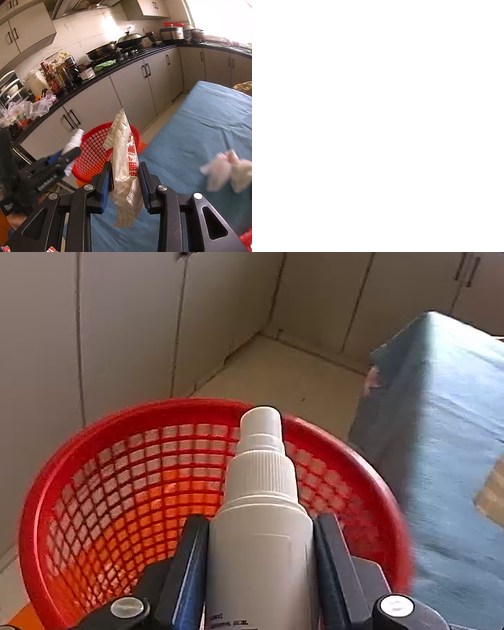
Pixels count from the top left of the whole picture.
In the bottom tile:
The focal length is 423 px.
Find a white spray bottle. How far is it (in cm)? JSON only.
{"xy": [260, 578], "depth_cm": 9.5}
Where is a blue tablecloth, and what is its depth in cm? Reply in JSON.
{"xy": [470, 440], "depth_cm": 32.5}
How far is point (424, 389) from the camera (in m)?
0.374
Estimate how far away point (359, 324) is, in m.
1.710
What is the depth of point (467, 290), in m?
1.441
